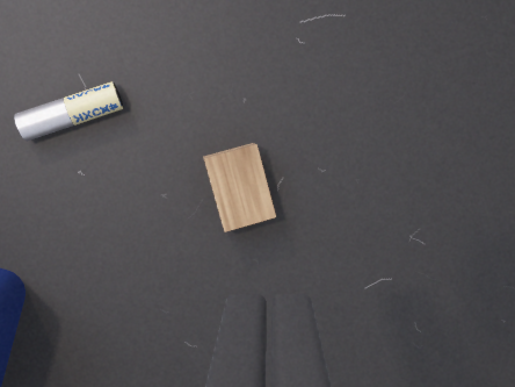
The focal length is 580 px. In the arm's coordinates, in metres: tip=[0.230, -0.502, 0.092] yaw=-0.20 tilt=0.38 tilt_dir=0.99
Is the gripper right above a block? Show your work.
Block: at (239, 186)
Going straight down, the gripper lands at: (215, 199)
Error right in the picture ≈ 0.012 m
Error up in the picture ≈ 0.007 m
Picture right, in the arm's axes = (cos(yaw), sin(yaw)) = (cos(-0.20), sin(-0.20)) = (0.980, -0.199)
Picture up, in the arm's axes = (-sin(yaw), cos(yaw)) = (0.199, 0.980)
Move = error right × picture right + error up × picture up = 0.012 × (0.980, -0.199) + 0.007 × (0.199, 0.980) = (0.013, 0.004) m
Goal = tip + move = (0.230, -0.502) + (0.013, 0.004) = (0.243, -0.498) m
Length of the move = √(0.013² + 0.004²) = 0.014 m
Lined up (within 0.02 m)? 0.014 < 0.02, so yes
